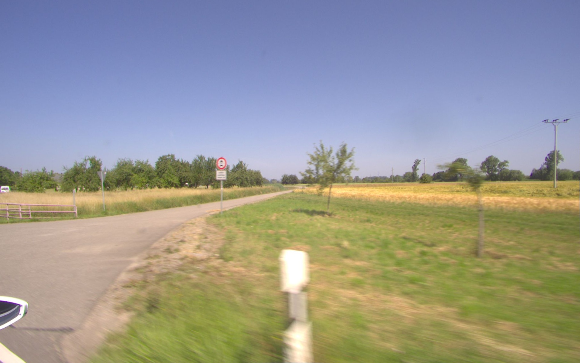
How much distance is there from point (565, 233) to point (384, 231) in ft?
24.2

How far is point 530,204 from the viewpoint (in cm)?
1870

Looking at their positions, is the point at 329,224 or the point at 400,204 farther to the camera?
the point at 400,204

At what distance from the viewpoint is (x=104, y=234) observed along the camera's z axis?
9798 mm

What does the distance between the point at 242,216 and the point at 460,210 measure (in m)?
14.8

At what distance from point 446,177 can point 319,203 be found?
19.9 meters

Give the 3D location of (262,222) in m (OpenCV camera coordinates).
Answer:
(-1.22, 1.50, 13.14)

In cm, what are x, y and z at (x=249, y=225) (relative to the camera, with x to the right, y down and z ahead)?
(-162, 150, 1190)

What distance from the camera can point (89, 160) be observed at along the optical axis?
60391 millimetres

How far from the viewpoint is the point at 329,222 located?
15395 millimetres

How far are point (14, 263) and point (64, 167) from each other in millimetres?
65697

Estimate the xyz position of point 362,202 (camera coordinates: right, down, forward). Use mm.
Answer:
(7076, 1453, 29256)

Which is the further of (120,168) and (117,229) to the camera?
(120,168)

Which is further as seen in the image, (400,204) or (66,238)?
(400,204)

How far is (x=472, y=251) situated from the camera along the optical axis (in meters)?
8.87

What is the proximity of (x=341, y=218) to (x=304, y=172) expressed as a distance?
3.61 m

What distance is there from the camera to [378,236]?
437 inches

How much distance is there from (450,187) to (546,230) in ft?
141

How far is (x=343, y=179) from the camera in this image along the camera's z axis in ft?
60.5

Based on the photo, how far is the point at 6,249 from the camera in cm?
772

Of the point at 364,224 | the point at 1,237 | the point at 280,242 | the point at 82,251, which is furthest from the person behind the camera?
the point at 364,224

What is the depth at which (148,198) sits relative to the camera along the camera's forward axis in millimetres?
37628

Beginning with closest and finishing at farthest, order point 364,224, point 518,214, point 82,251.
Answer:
point 82,251 → point 364,224 → point 518,214
